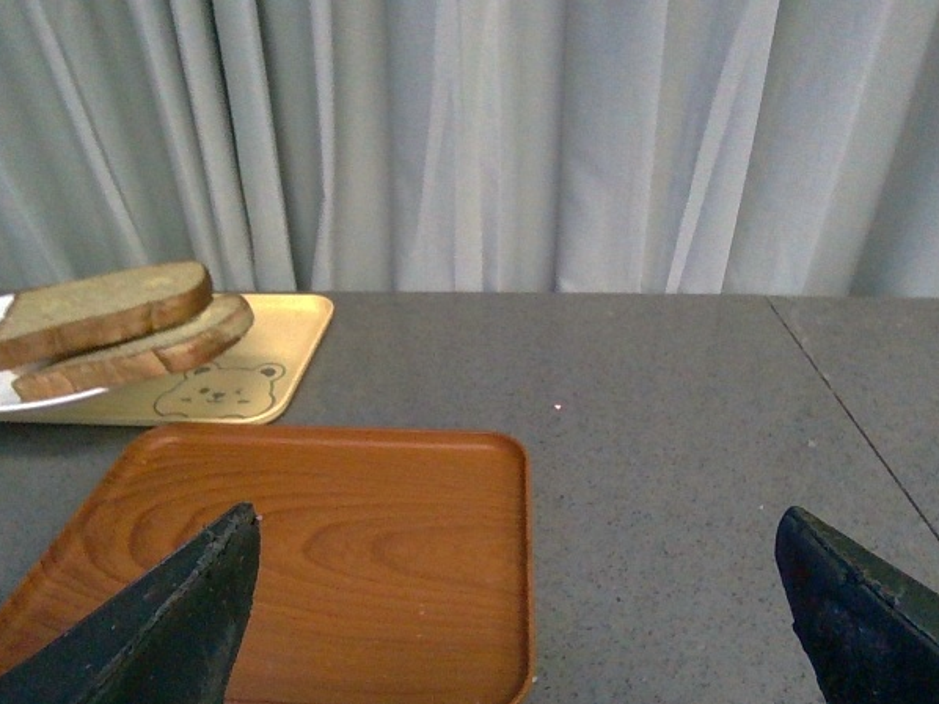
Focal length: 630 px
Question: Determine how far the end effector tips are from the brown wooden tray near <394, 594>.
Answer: around 29.9 cm

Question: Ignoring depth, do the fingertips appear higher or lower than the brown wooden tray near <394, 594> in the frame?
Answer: higher

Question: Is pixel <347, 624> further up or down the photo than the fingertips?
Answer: down

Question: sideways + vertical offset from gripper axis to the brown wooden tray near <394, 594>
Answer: left: 5.2 cm, down: 22.9 cm

